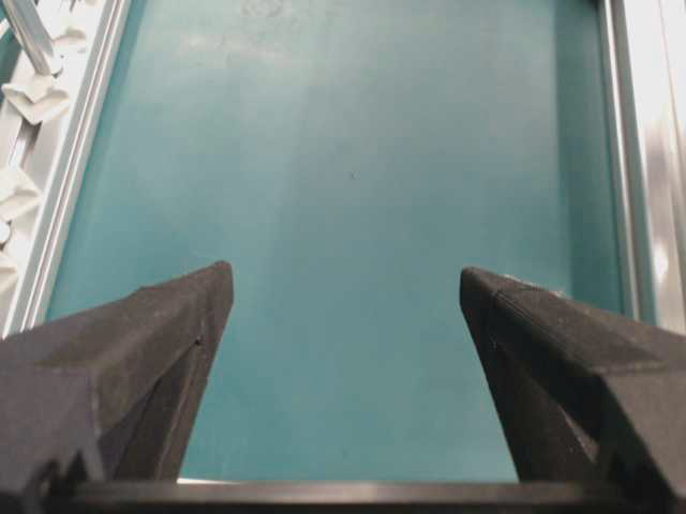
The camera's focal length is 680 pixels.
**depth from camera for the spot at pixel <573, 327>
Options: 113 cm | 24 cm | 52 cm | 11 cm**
11 cm

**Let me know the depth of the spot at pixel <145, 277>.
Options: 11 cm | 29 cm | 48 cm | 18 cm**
29 cm

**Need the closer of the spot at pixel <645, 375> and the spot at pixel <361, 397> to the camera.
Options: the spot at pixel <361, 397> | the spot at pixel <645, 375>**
the spot at pixel <645, 375>

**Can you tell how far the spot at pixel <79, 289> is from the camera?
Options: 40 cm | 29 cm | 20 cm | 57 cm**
29 cm

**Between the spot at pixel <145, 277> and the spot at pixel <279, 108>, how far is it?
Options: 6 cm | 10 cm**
10 cm

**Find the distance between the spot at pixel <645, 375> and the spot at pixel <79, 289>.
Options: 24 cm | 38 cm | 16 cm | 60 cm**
24 cm

